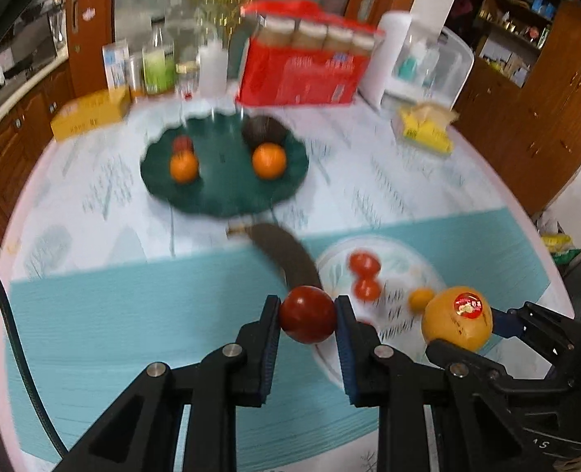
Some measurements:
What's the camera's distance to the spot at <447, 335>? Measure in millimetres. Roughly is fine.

127

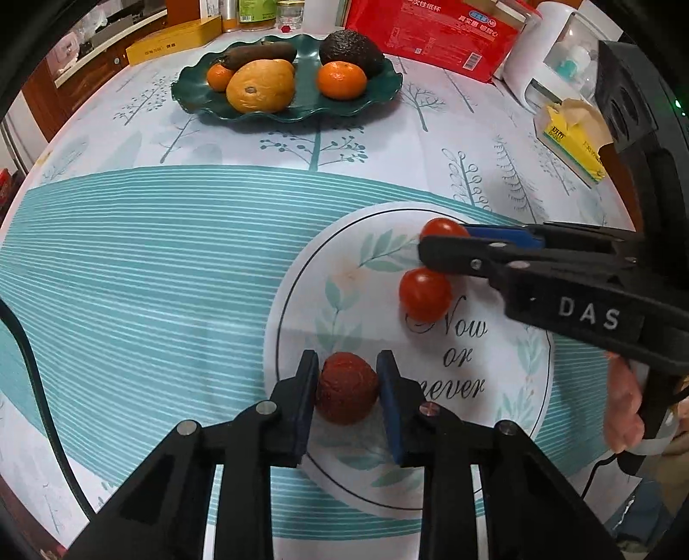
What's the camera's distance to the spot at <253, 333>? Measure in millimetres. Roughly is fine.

130

